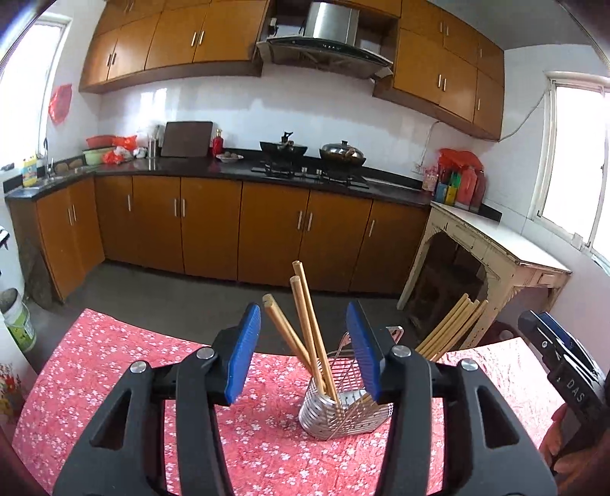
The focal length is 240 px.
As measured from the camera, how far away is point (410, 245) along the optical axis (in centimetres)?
146.9

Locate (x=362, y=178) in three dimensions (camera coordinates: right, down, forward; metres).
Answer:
(0.445, -0.527, 1.705)

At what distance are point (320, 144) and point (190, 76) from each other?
1.200m

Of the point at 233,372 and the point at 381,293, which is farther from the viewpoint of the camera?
the point at 381,293

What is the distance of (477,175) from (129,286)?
2.752 metres

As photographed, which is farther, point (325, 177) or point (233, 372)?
point (325, 177)

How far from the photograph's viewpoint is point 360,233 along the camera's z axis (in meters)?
1.408

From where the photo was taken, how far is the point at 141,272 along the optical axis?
4.700 feet

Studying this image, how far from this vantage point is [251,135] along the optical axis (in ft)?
5.311

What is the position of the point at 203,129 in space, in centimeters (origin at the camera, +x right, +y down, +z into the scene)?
(-77.5, -90.4, 151.7)

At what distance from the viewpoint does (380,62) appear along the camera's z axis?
1.058 m

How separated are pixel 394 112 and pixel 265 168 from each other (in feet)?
3.785

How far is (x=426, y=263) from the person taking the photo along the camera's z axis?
134.7cm

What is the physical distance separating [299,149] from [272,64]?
0.821m

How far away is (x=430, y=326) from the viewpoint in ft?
3.958

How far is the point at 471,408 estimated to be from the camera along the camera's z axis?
0.045m

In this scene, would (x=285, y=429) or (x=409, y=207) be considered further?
(x=409, y=207)
